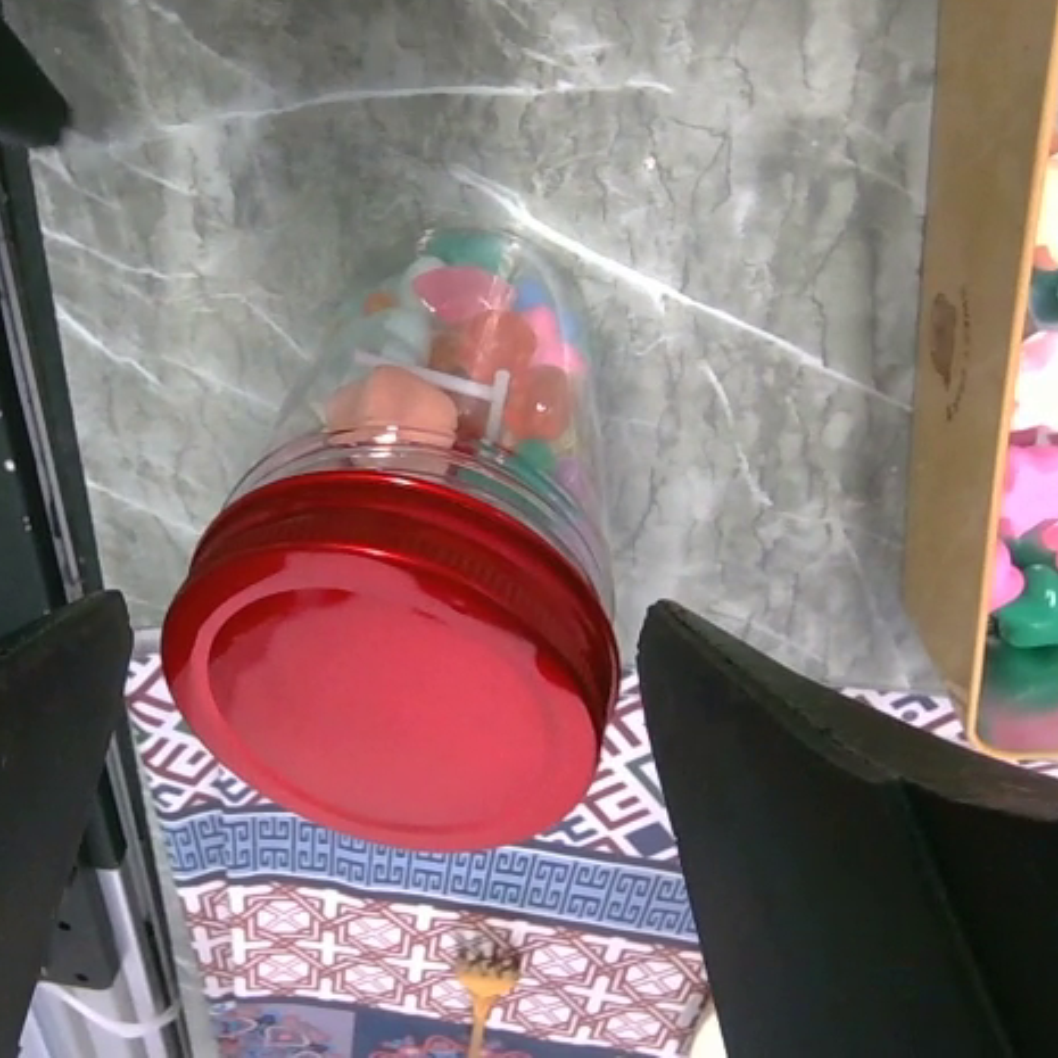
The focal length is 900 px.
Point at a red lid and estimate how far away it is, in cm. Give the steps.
Position in the image: (387, 654)
Endpoints: (191, 567), (597, 751)
Span in pixels = √((597 − 191)² + (751 − 567)²) = 446 px
Physical span ≈ 6.2 cm
Depth = focal length × physical span ÷ span in pixels = 900 × 6.2 ÷ 446 = 12.5 cm
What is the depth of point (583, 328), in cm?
20.6
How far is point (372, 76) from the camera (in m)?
0.196
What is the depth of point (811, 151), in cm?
19.1
